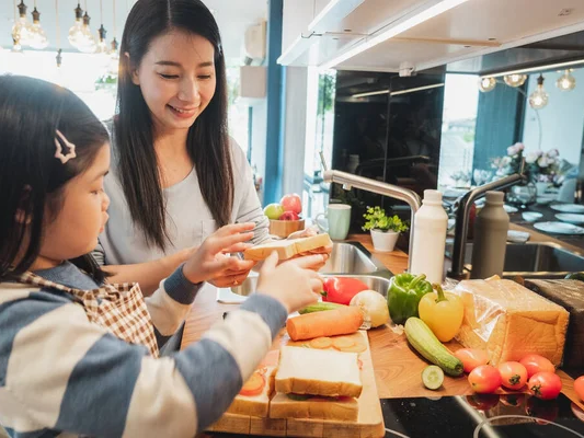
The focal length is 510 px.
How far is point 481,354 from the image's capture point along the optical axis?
44.4 inches

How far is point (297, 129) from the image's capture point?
3.73 metres

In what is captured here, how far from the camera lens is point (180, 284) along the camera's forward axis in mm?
1022

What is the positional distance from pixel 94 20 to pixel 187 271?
235 inches

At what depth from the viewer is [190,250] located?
1.27m

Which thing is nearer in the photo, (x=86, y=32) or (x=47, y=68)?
(x=86, y=32)

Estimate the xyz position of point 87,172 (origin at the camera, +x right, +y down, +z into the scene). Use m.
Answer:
(-0.27, -0.06, 0.68)

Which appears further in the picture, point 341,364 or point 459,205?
point 459,205

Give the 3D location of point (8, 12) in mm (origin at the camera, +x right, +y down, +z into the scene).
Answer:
(-3092, -2250, 5537)

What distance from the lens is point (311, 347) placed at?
112 cm

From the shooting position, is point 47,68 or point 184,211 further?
point 47,68

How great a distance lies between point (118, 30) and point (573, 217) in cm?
627

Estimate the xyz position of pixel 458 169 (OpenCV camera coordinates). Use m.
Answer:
(0.83, -0.25, 2.56)

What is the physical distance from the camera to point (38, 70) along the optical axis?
6.65 metres

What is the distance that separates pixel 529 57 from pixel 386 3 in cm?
95

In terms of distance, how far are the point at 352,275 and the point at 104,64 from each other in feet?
10.3

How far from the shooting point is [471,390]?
1.05m

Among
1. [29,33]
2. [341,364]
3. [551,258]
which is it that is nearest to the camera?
[341,364]

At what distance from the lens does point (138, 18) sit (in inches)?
49.0

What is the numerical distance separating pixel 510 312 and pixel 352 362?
394 mm

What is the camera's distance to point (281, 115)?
3.97m

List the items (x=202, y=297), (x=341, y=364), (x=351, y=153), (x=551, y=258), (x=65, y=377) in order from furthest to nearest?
(x=351, y=153) > (x=551, y=258) > (x=202, y=297) > (x=341, y=364) > (x=65, y=377)

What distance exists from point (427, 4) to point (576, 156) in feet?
4.96
